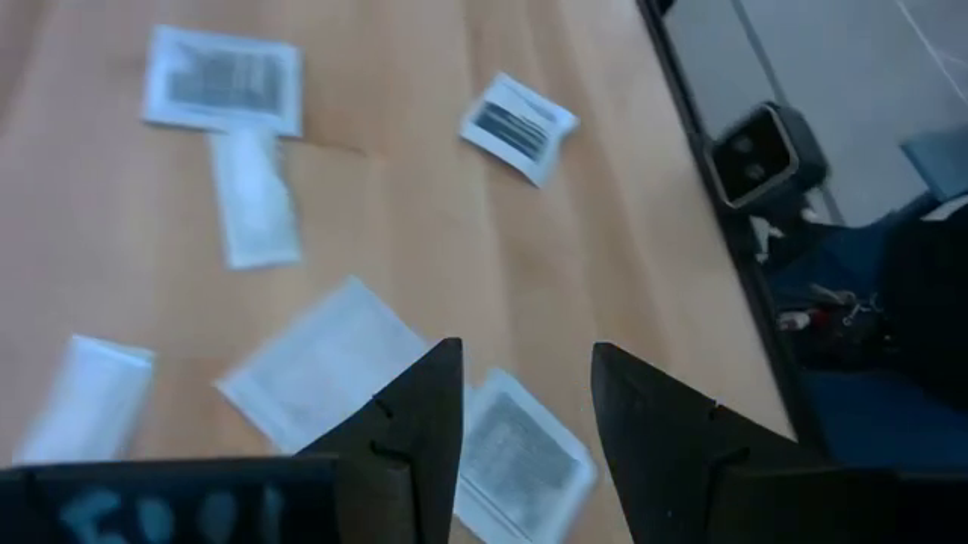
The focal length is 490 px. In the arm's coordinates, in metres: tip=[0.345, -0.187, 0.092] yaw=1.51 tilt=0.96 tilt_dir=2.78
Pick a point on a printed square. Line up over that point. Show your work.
Printed square: pixel (521, 452)
Spot straight below the gripper: (432, 440)
Offset right in the image ≈ 0.033 m
Offset up in the image ≈ -0.002 m
Image right, in the arm's axes = (cos(yaw), sin(yaw)) = (cos(1.51), sin(1.51)) = (0.061, 0.998)
Image up, in the arm's axes = (-sin(yaw), cos(yaw)) = (-0.998, 0.061)
Move = offset right × image right + offset up × image up = 0.033 × (0.061, 0.998) + (-0.002) × (-0.998, 0.061) = (0.004, 0.033) m
Target = tip + move = (0.345, -0.187) + (0.004, 0.033) = (0.349, -0.154) m
Length of the move = √(0.004² + 0.033²) = 0.033 m
Lined up before the move (within 0.02 m)? 0.033 ≥ 0.02, so no
